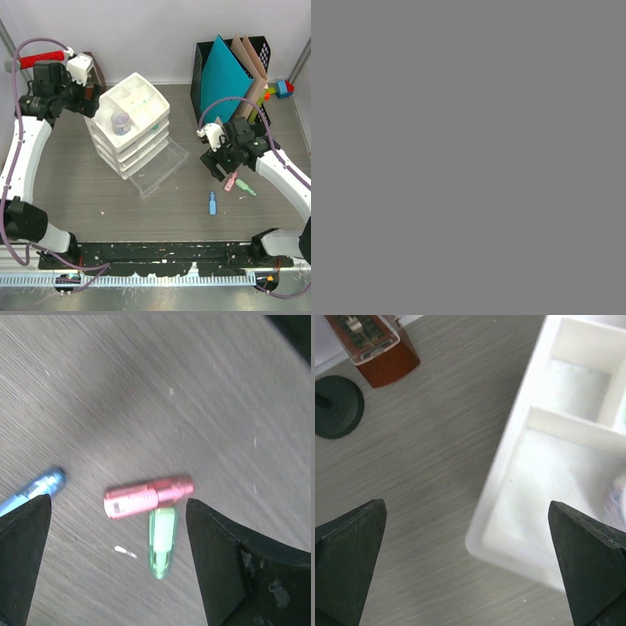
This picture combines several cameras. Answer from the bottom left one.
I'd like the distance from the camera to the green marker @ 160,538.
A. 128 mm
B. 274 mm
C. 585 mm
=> B.
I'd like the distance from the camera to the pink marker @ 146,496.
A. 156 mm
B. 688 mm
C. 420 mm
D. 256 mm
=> D.
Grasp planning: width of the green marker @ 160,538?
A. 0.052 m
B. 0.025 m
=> B.
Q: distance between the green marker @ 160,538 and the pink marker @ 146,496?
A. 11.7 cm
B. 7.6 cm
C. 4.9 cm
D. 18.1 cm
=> C.
